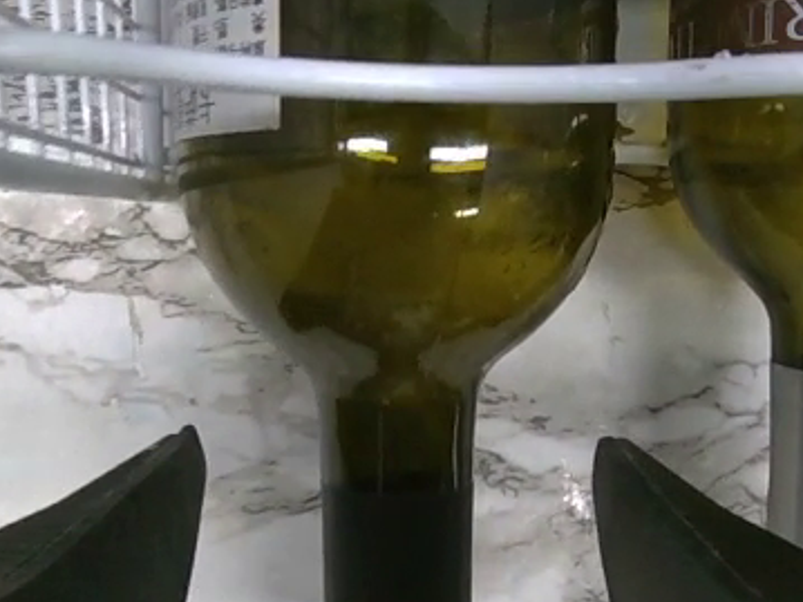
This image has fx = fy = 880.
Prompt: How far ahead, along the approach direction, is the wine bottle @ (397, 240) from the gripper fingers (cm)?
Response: about 1.2 centimeters

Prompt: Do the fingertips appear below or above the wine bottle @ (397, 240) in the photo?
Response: below

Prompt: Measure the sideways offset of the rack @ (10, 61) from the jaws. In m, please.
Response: left: 0.028 meters

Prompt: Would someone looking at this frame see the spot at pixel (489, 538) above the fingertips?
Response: no

